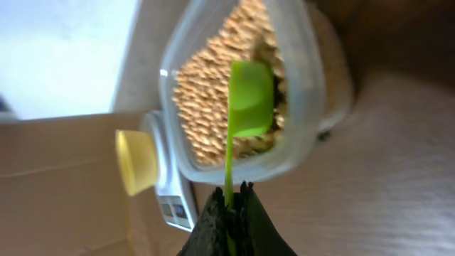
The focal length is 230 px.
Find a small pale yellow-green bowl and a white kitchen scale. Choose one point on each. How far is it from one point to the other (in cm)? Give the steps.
Small pale yellow-green bowl: pixel (135, 143), depth ≈ 37.3 cm
White kitchen scale: pixel (173, 188), depth ≈ 39.2 cm
Offset across the image ≈ 9.6 cm
Depth offset = 39.2 − 37.3 = 1.9 cm
Total distance = √(offset across the image² + depth offset²) = √(9.6² + 1.9²) = 9.8 cm
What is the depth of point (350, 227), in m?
0.157
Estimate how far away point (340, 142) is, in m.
0.157
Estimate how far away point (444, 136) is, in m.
0.111
